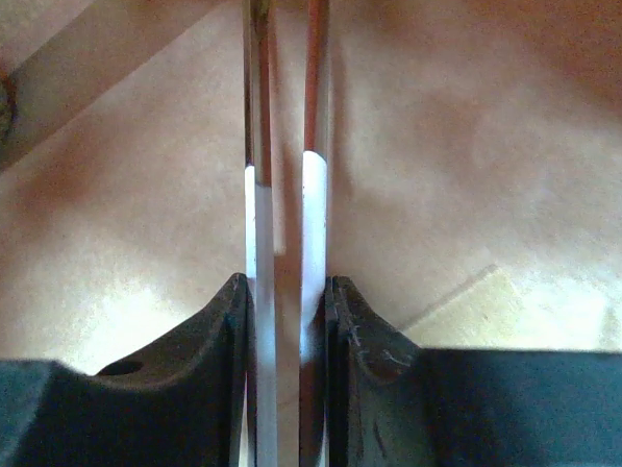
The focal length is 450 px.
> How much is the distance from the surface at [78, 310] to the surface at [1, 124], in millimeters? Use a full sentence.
The surface at [78, 310] and the surface at [1, 124] are 99 millimeters apart.
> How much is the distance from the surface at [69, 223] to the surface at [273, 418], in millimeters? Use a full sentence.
The surface at [69, 223] and the surface at [273, 418] are 126 millimeters apart.
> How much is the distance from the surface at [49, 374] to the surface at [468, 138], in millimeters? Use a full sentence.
The surface at [49, 374] and the surface at [468, 138] are 147 millimeters apart.
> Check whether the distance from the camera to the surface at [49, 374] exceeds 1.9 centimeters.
yes
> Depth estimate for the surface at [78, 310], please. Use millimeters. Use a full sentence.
The estimated depth of the surface at [78, 310] from the camera is 189 millimeters.
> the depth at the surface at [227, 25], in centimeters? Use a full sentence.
Seen from the camera, the surface at [227, 25] lies at a depth of 18.6 centimeters.
